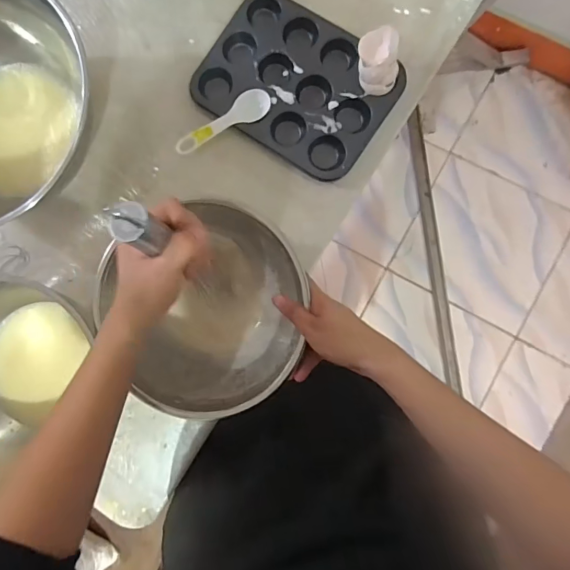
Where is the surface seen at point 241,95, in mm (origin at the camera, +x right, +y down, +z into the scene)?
(-60, -258, 524)

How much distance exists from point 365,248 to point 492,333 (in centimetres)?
41.9

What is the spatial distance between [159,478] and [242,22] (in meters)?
0.635

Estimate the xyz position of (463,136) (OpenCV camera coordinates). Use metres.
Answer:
(0.512, -0.454, 1.289)

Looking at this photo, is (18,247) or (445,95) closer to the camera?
(18,247)

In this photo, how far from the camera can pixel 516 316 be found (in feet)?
4.446

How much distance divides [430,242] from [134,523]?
3.258ft

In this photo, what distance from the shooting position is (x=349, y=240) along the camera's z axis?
1.301 metres

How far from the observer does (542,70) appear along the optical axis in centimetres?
128.4

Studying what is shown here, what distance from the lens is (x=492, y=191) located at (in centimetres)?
130.7

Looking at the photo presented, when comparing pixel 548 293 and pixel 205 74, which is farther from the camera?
pixel 548 293

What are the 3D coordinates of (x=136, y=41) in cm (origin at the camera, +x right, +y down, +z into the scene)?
(-22.0, -36.5, 53.8)

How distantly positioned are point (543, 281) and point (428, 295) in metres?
0.315

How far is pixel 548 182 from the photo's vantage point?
1.316 m

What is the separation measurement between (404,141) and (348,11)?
30.10 inches

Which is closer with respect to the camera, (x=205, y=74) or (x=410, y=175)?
(x=205, y=74)

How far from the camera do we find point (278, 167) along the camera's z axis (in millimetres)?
556

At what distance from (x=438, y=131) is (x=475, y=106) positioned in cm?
13.3

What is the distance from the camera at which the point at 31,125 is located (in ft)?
1.697

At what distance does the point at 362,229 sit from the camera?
4.259 ft

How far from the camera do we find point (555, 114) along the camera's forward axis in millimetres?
1283
